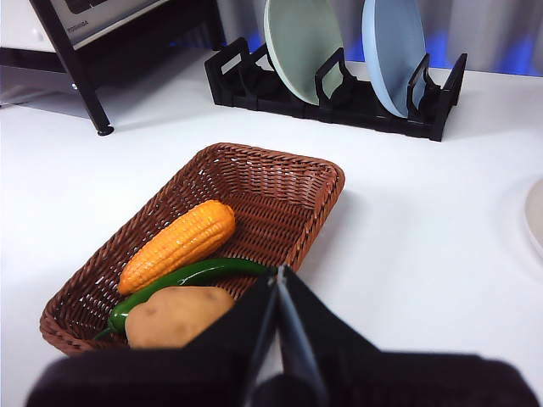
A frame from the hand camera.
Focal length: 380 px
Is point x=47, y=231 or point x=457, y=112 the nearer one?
point x=47, y=231

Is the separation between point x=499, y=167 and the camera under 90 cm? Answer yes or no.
yes

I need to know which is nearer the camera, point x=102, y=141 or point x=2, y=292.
point x=2, y=292

